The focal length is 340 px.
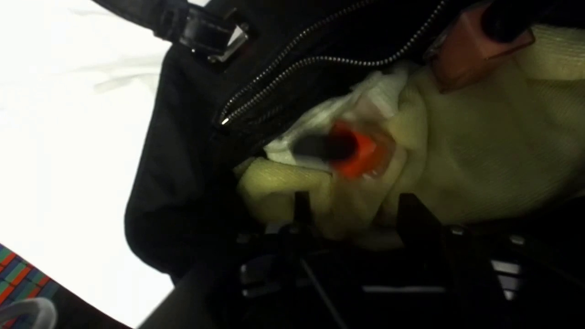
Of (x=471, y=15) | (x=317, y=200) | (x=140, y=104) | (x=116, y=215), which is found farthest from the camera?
(x=116, y=215)

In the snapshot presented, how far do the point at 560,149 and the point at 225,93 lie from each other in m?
0.17

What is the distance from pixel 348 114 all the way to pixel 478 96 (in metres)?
0.07

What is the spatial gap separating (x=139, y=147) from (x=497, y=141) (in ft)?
0.92

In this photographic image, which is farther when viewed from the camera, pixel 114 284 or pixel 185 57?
pixel 114 284

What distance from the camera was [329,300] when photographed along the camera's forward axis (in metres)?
0.08

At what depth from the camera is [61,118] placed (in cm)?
29.8

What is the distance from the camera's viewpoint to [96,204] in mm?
378

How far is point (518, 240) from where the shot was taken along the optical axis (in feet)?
0.38

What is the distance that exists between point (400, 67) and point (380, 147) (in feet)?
0.15

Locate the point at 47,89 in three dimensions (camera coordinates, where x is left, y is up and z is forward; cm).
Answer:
(20.3, 6.3, 27.7)

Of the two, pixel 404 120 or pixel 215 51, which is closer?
pixel 215 51

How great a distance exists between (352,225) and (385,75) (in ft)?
0.28

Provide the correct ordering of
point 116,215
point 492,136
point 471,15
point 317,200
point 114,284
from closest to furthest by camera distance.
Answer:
1. point 471,15
2. point 492,136
3. point 317,200
4. point 116,215
5. point 114,284

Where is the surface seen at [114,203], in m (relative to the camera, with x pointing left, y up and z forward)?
(0.198, -0.041, 0.370)

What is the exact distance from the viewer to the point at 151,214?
0.16 meters

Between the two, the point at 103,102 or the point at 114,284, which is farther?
the point at 114,284

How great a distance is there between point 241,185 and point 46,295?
0.76 m

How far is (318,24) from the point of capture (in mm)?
157

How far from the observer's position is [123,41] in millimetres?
237

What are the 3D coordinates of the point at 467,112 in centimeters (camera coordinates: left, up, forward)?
(-9.4, 2.9, 18.2)

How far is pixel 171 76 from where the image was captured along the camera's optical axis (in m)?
0.15

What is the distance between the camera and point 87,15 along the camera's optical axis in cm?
22.9
